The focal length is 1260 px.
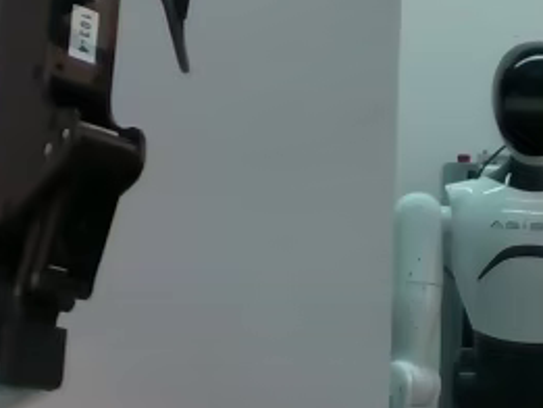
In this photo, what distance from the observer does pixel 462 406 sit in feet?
7.550

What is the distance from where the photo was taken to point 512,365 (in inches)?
89.35

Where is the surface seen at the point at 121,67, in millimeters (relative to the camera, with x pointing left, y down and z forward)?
(93, -85, 786)

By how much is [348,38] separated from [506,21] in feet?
6.193

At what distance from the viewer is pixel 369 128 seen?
77.3 centimetres

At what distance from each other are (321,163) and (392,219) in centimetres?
5.5

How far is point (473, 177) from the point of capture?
2494mm

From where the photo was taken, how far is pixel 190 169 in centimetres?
77.7

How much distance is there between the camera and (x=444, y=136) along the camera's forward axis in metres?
2.607

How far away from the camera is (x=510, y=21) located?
259.6 centimetres

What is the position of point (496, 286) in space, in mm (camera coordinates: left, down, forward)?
(-397, 146, 2258)

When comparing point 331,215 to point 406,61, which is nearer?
point 331,215

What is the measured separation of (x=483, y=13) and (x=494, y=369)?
75.7 cm

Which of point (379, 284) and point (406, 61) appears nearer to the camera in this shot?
point (379, 284)

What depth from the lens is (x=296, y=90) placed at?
2.549ft

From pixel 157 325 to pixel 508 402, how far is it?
1611 millimetres

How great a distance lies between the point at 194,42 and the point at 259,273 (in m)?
0.148

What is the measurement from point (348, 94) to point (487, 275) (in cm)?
153.6

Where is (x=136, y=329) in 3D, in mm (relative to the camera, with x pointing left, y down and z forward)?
(83, 77, 772)

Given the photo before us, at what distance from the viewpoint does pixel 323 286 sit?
76.7cm

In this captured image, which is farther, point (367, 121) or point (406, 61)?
point (406, 61)
